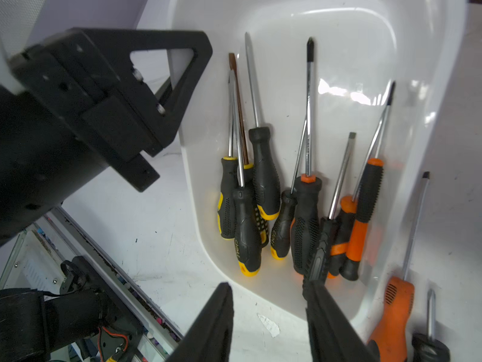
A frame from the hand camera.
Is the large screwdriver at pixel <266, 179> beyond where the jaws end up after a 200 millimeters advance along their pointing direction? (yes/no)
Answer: No
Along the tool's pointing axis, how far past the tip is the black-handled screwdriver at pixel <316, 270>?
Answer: 63 millimeters
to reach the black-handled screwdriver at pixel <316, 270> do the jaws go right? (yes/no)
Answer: Yes
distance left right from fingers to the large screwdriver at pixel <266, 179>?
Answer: 3 millimeters to the left
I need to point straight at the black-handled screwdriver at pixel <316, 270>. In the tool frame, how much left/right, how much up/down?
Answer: 41 millimeters to the right and 59 millimeters down
